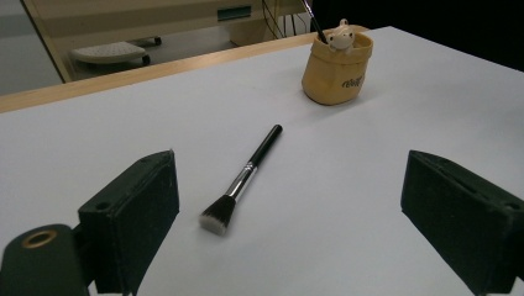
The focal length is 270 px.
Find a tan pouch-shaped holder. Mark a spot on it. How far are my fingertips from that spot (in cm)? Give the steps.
Where the fingertips would meet: at (285, 165), depth ≈ 11.4 cm
Tan pouch-shaped holder: at (335, 68), depth ≈ 33.1 cm
Forward = object depth - fingertip depth = 33.1 - 11.4 = 21.7 cm
Right of the fingertips ≈ 8.1 cm
Down from the fingertips ≈ -10.6 cm
Distance = √(forward² + right² + down²) = √(21.7² + 8.1² + (-10.6)²) = 25.5 cm
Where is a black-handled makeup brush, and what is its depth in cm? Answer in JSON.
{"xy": [215, 216], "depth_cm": 21.0}
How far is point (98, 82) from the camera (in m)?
0.435
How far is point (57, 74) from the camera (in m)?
1.193
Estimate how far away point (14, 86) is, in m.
1.114
